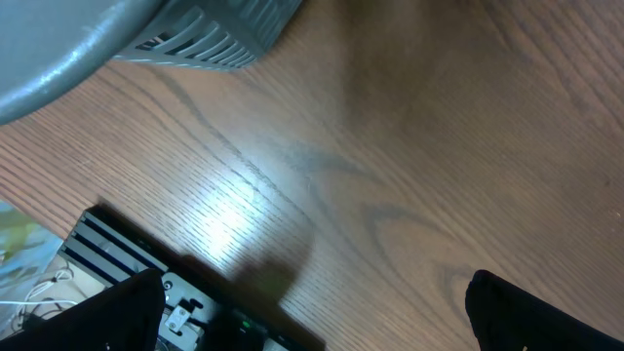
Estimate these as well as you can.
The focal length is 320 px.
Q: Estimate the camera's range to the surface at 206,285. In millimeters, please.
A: The surface at 206,285 sits about 347 mm away.
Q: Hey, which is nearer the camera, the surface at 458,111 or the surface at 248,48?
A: Going with the surface at 248,48.
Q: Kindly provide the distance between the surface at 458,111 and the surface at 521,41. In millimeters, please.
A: roughly 89 mm
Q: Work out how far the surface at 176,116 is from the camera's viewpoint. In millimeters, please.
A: Its depth is about 327 mm.
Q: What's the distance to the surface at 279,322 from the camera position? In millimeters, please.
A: About 367 mm.
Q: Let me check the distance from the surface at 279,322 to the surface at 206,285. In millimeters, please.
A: Roughly 95 mm in a straight line.
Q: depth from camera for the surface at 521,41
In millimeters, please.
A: It's 310 mm away.
